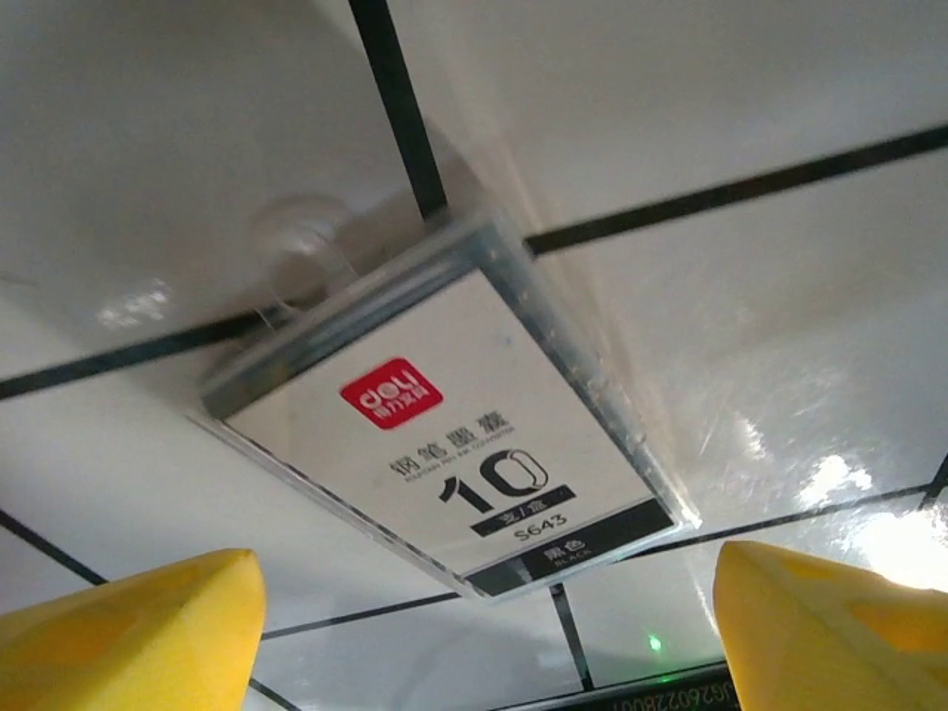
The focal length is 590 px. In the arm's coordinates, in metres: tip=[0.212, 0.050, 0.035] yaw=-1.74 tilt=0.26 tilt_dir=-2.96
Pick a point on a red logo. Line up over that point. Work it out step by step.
Red logo: at (393, 393)
Going straight down, the gripper lands at: (475, 486)
Gap right in the image ≈ -0.012 m
Gap up in the image ≈ 0.026 m
Image right, in the arm's axes = (cos(yaw), sin(yaw)) = (cos(-1.74), sin(-1.74)) = (-0.168, -0.986)
Image up, in the arm's axes = (-sin(yaw), cos(yaw)) = (0.986, -0.168)
Move = gap right × image right + gap up × image up = -0.012 × (-0.168, -0.986) + 0.026 × (0.986, -0.168) = (0.028, 0.007) m
New position = tip + move = (0.212, 0.050) + (0.028, 0.007) = (0.240, 0.057) m
Distance to move = √(0.028² + 0.007²) = 0.029 m
Lined up already (within 0.02 m)? 0.029 ≥ 0.02, so no
